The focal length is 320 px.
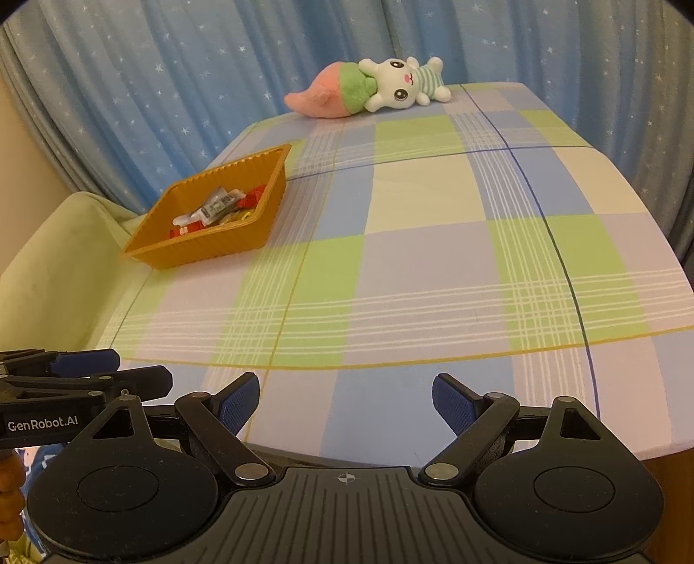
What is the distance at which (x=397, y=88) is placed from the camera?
57.5 centimetres

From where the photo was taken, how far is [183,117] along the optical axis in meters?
0.890

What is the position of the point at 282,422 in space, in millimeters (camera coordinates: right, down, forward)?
(-55, 106, 265)

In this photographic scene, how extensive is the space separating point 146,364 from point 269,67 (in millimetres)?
878

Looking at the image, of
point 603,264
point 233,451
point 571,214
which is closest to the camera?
point 233,451

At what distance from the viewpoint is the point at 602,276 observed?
0.253 meters

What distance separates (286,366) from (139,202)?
4.474ft

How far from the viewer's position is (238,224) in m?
0.363

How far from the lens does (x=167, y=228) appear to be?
0.523 meters

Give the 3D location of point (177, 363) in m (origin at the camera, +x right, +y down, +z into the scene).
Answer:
(-0.200, 0.075, 0.342)

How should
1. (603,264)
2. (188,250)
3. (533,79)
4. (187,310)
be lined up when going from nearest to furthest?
1. (603,264)
2. (187,310)
3. (188,250)
4. (533,79)

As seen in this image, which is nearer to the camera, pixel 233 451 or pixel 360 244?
pixel 233 451

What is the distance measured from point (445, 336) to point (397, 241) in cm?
13.7

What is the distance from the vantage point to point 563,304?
253 mm

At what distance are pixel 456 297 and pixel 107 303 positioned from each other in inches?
55.49

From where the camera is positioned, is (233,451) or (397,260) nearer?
(233,451)

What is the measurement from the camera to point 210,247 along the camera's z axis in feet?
1.387

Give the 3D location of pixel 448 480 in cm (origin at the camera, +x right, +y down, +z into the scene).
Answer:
(2.0, 3.5, 5.4)

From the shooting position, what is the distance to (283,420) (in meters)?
0.266

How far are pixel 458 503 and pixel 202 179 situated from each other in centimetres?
62.1

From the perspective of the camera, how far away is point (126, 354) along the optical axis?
14.94 inches

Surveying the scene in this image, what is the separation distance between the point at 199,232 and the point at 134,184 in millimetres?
1158

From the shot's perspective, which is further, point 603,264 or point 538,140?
point 538,140
